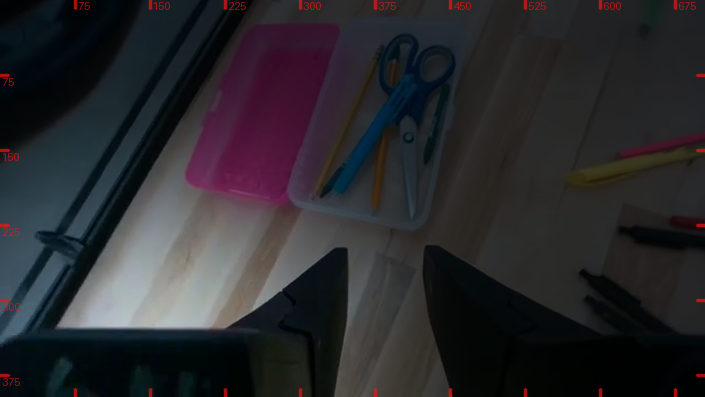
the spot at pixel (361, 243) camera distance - 337 millimeters.
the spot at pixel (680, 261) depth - 260 millimeters.
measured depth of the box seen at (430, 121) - 352 millimeters.
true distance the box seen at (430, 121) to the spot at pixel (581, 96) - 136 millimeters.
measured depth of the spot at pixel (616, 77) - 317 millimeters.
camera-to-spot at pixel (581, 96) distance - 321 millimeters.
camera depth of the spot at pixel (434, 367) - 285 millimeters.
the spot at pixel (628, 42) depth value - 324 millimeters.
